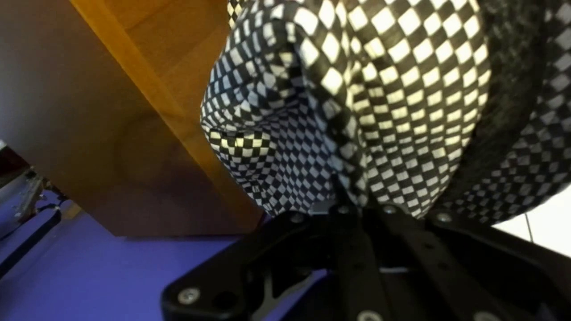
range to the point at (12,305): 66.5 centimeters.
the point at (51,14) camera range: 32.1 centimeters.
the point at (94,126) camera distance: 43.0 centimeters.
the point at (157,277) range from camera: 55.2 centimeters.
